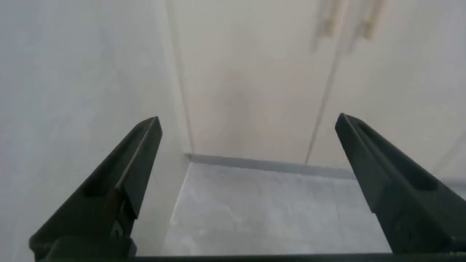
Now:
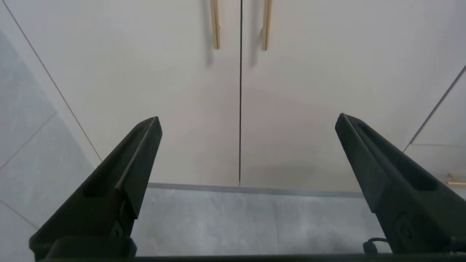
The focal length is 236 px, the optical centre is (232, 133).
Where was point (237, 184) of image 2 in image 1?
[302, 162]
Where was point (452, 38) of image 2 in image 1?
out of view
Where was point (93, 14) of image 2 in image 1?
[235, 14]
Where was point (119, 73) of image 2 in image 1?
[238, 60]
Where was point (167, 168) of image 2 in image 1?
[247, 144]
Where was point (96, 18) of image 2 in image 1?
[236, 17]
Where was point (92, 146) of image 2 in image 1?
[190, 122]
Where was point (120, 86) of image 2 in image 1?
[234, 70]
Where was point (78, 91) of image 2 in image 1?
[199, 73]
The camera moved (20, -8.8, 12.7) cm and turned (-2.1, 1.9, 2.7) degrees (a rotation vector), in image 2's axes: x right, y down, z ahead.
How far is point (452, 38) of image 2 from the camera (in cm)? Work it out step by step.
Same point in image 1: out of view, so can't triangulate
Depth by eye ≈ 37.8 cm
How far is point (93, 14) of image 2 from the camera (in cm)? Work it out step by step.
Same point in image 1: (235, 14)
Lens distortion: small
Corrected for the turn = (235, 14) rotated by (2.1, -1.9, -2.7) degrees = (221, 3)
Parallax in x = 221 - 93 = 128 px
Pixels from centre = 221 - 232 = -11 px
Depth = (focal length * move right - pixels from centre * move ahead) / parallax = (236 * 20 - (-11) * 12.7) / 128 = (4720 - (-139.7)) / 128 = 4859.7 / 128 = 38.0 cm
